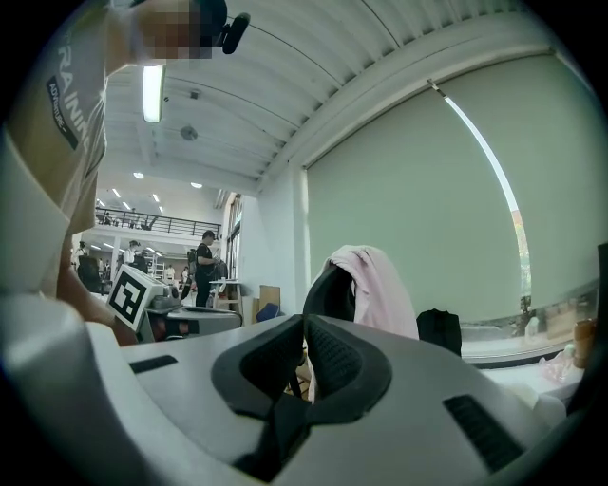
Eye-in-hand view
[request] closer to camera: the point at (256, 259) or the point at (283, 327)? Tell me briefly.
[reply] That's the point at (283, 327).
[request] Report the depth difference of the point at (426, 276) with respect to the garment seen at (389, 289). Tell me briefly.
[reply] Roughly 540 mm farther from the camera.
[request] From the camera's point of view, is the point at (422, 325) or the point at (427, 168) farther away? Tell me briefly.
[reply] The point at (427, 168) sits farther back.
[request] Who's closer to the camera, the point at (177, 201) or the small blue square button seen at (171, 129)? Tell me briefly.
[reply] I don't see any small blue square button in this image.
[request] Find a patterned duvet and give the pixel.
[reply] I can't see the patterned duvet here.
